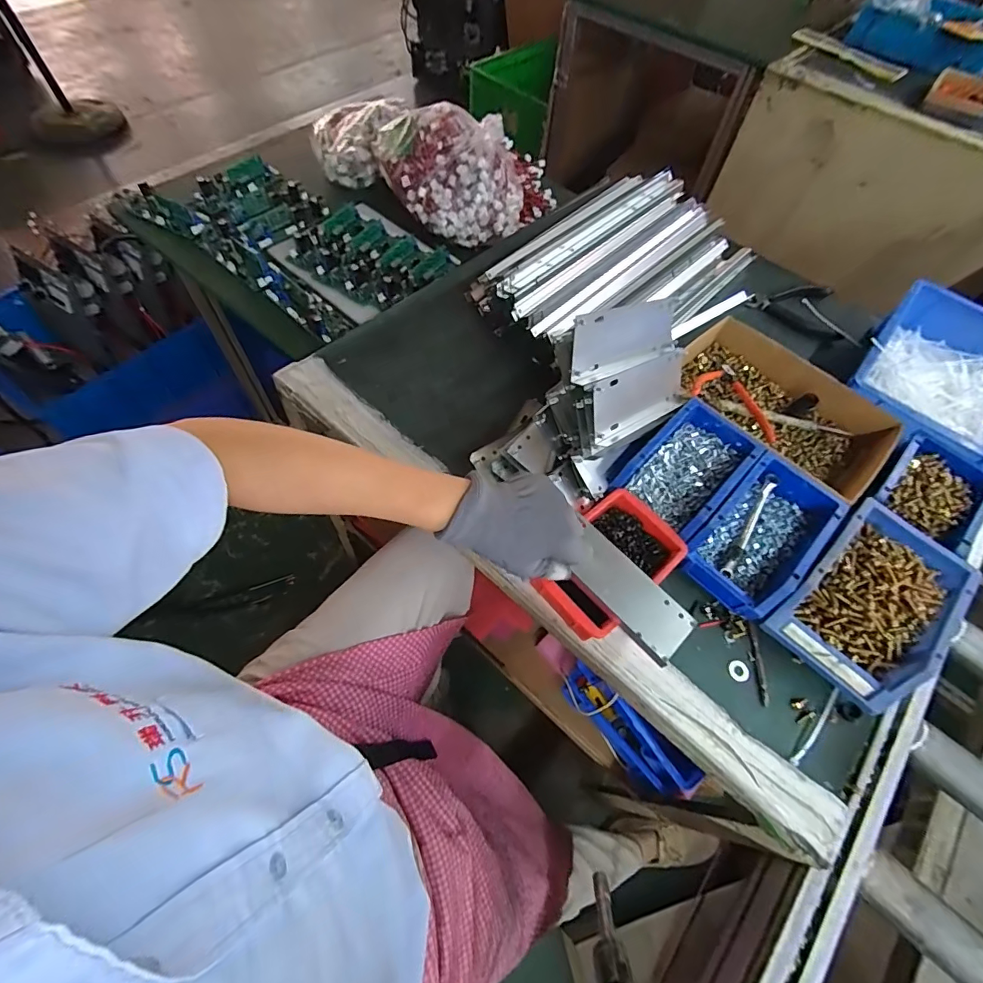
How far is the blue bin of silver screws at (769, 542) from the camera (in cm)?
51.2
